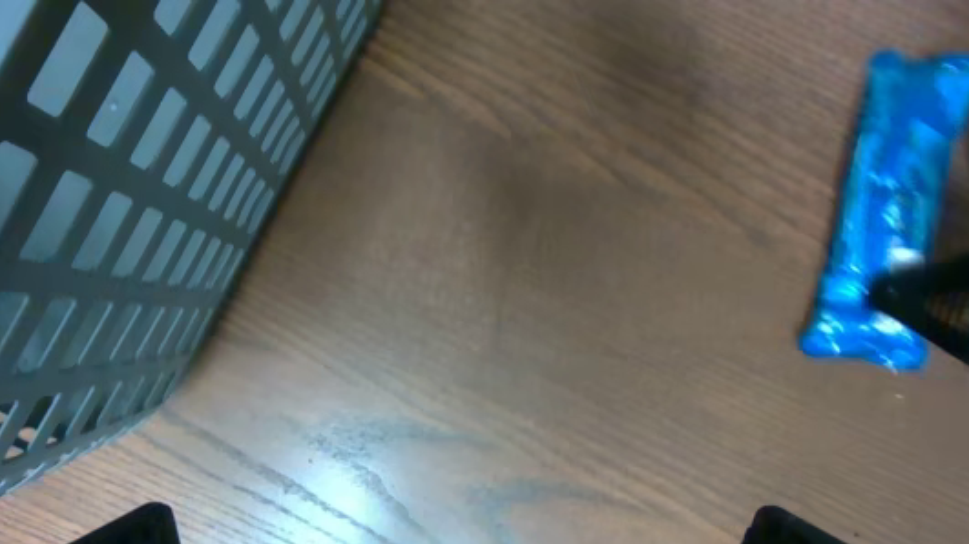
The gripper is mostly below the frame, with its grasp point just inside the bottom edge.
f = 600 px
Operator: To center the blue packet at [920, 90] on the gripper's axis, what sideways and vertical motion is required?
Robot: Right: 288 mm, up: 46 mm
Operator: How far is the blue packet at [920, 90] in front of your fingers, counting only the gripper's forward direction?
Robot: Around 322 mm
